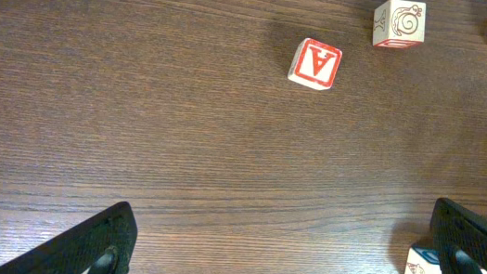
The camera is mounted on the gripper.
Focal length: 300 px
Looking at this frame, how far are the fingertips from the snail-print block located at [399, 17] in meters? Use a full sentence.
Distance from the claw tips to the snail-print block located at [399, 17] is estimated at 0.19 m.
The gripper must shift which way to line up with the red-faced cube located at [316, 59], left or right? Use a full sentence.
Measured against the claw, the red-faced cube located at [316, 59] lies right.
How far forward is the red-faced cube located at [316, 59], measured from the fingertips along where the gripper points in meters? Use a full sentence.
Projected onto the approach axis, the distance from the fingertips to the red-faced cube located at [316, 59] comes to 0.15 m.
